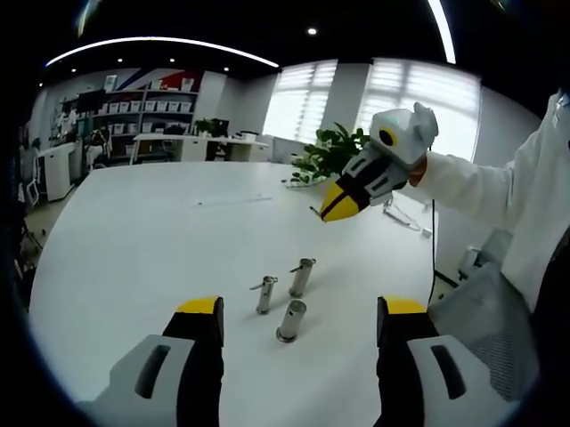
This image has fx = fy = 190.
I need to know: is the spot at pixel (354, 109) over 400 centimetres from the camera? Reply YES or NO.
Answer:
NO.
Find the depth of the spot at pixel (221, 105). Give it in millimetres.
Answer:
4284 millimetres.
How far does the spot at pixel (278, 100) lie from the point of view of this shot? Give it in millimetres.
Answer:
3564 millimetres.
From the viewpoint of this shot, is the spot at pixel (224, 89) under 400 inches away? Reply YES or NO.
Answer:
YES.
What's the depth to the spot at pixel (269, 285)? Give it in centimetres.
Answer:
21.0 centimetres.
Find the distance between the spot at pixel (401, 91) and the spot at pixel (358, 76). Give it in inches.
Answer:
29.4 inches.
